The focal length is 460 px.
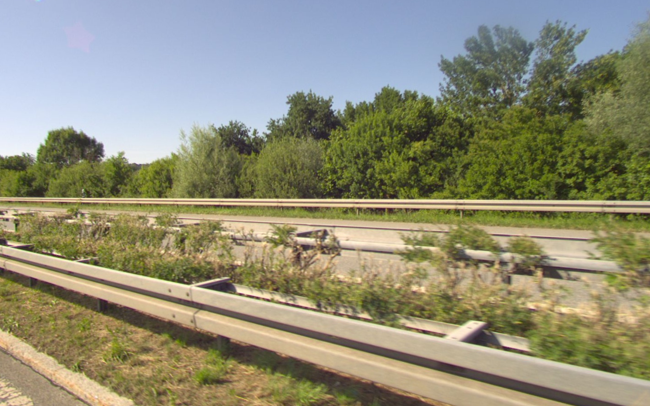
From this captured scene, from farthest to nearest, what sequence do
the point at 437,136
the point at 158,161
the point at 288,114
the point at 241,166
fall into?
the point at 288,114
the point at 158,161
the point at 241,166
the point at 437,136

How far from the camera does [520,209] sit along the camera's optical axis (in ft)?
47.7

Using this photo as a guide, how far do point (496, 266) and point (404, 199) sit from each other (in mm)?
17551

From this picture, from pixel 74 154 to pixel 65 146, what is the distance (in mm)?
5644

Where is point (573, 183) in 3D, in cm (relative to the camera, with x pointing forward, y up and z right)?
(1650, 66, 837)

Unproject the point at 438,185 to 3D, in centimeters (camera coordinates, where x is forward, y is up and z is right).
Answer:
(2033, 77, 485)

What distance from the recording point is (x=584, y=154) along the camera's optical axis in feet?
55.2

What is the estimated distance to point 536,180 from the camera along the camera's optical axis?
1685 cm

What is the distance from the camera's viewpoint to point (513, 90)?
29.8 meters

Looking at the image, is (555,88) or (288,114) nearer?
(555,88)

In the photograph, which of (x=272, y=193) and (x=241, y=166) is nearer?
(x=272, y=193)

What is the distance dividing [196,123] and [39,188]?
107 ft

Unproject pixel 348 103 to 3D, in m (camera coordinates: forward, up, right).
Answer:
(51.55, 10.89, 2.59)

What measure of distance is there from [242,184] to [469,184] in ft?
41.6

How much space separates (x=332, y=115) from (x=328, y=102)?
1658mm

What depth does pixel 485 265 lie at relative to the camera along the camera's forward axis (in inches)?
152

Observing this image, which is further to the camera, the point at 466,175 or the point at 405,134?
the point at 405,134

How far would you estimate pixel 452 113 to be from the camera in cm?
2128

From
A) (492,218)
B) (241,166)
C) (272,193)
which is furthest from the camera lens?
(241,166)

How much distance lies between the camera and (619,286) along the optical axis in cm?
283

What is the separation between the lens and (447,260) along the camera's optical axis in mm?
3631

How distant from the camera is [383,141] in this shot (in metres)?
21.2

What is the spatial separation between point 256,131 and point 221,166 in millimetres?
39580
